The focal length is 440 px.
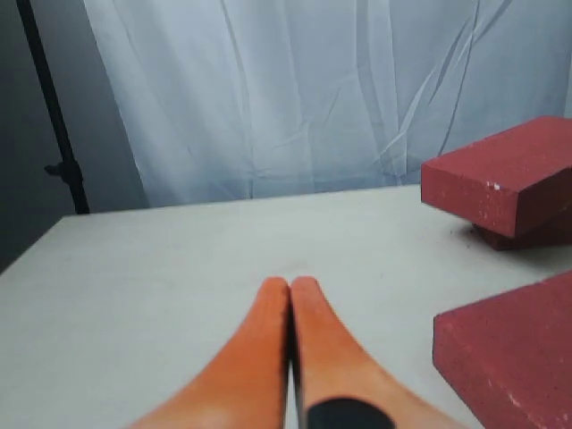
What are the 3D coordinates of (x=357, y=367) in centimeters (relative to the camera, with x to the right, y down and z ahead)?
(1.2, 2.9, 7.4)

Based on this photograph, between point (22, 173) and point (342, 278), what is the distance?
1.984 feet

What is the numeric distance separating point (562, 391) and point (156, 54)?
62.9 cm

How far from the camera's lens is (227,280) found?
0.506 m

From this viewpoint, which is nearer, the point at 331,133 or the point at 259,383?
the point at 259,383

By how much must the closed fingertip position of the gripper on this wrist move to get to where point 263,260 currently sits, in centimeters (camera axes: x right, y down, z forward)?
(-2.9, 4.9, 41.8)

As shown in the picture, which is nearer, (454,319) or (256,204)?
(454,319)

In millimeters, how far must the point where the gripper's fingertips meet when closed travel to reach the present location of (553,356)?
264

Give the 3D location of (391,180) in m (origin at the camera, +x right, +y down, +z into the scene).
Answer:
(0.175, -0.024, 0.730)

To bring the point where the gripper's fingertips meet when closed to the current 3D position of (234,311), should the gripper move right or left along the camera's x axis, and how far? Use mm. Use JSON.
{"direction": "left", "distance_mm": 54}

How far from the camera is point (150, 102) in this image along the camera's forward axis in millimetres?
696

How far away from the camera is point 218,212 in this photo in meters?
0.676

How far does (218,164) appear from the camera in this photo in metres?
0.732

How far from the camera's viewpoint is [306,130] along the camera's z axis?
702 mm

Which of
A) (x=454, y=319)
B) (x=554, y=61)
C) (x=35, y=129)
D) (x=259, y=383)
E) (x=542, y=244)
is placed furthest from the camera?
(x=35, y=129)

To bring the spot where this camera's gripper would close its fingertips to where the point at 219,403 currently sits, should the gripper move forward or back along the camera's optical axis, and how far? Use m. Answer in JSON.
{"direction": "back", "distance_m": 0.056}

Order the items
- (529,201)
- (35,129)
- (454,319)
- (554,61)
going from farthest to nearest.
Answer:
(35,129)
(554,61)
(529,201)
(454,319)

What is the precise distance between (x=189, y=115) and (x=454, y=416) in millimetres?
549

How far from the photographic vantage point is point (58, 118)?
2.341 ft

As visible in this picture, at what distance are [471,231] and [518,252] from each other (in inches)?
2.47

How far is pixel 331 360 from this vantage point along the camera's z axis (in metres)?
0.077

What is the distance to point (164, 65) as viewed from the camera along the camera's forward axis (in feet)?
2.201

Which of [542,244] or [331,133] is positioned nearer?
[542,244]

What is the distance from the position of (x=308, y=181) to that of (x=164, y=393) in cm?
43.7

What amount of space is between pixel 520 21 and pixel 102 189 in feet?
2.318

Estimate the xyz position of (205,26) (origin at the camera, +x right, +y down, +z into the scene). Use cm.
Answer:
(-11.7, -24.5, 64.3)

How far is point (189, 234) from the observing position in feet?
2.033
